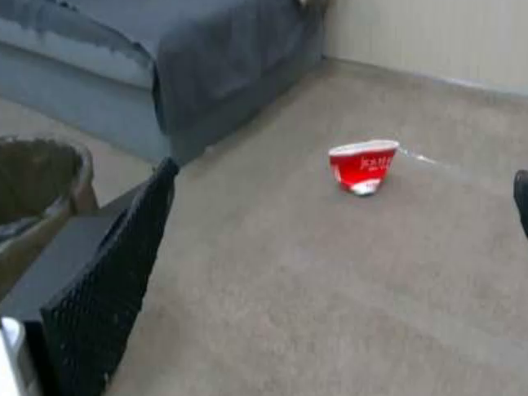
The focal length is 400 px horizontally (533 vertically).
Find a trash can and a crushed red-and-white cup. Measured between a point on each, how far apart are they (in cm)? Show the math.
Trash can: at (1, 196), depth ≈ 58.7 cm
Crushed red-and-white cup: at (360, 163), depth ≈ 89.2 cm
Offset across the image ≈ 57.0 cm
Depth offset = 89.2 - 58.7 = 30.5 cm
Straight-line distance = √(offset across the image² + depth offset²) = √(57.0² + 30.5²) = 64.6 cm
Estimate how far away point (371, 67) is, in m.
1.445
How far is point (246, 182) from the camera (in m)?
0.959
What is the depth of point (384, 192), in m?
0.911
